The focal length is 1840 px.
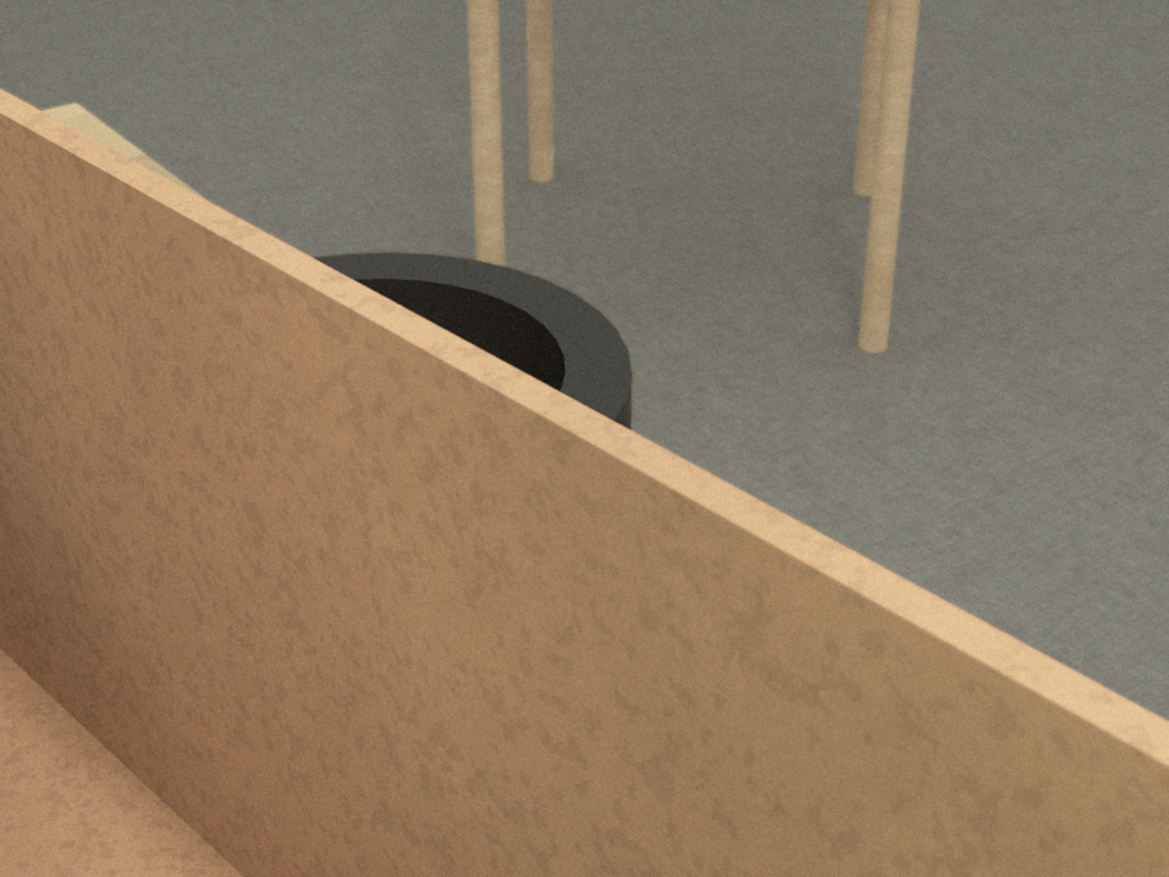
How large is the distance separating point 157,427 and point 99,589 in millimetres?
50

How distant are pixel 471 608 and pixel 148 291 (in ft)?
0.221

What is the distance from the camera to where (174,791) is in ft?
0.992

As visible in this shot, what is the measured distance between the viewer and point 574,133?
2.300 meters

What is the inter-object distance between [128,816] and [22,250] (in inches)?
3.82

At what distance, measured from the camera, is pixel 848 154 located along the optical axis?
2.240 metres

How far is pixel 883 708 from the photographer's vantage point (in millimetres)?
163

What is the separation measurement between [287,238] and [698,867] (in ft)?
6.214

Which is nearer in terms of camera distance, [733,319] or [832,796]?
[832,796]

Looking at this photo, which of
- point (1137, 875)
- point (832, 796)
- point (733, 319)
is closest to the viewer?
point (1137, 875)

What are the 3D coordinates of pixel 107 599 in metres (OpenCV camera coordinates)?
(-0.076, 0.026, 0.294)

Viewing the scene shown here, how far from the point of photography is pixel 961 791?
16.0cm

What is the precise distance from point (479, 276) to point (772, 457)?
1285 millimetres

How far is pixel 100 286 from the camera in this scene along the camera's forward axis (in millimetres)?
253

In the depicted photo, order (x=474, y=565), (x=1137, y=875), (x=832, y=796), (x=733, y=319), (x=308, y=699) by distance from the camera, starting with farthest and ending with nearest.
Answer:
(x=733, y=319) > (x=308, y=699) > (x=474, y=565) > (x=832, y=796) > (x=1137, y=875)

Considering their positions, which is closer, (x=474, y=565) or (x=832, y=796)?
(x=832, y=796)

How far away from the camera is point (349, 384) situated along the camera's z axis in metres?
0.213

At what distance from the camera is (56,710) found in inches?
12.92

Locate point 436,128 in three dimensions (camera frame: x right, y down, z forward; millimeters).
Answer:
(-185, -389, 2315)

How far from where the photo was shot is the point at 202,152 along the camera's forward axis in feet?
7.377

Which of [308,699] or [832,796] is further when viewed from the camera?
[308,699]

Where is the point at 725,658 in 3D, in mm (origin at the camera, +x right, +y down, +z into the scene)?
(14, 21, 178)
